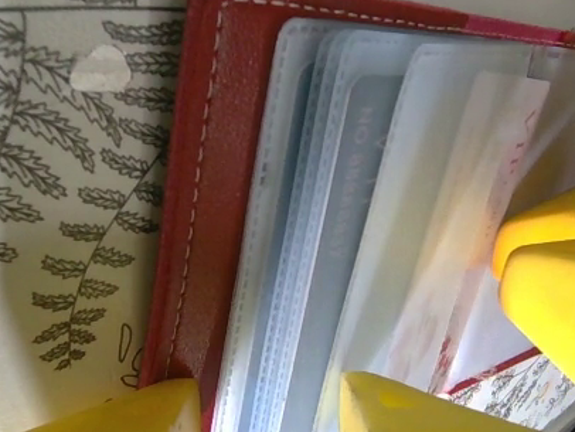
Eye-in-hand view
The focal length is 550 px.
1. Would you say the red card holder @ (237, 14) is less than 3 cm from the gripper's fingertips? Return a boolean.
False
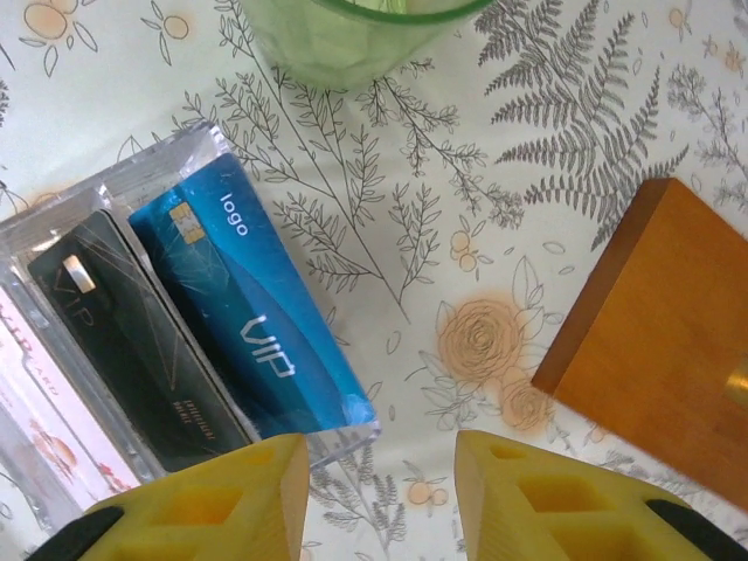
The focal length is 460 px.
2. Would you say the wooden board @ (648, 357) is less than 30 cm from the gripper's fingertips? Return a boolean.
True
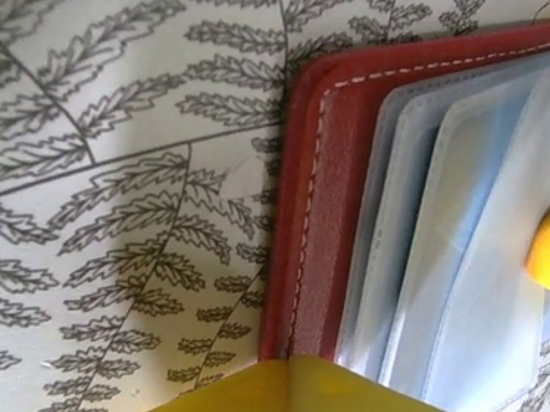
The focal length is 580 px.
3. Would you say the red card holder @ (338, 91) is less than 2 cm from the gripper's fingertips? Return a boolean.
False
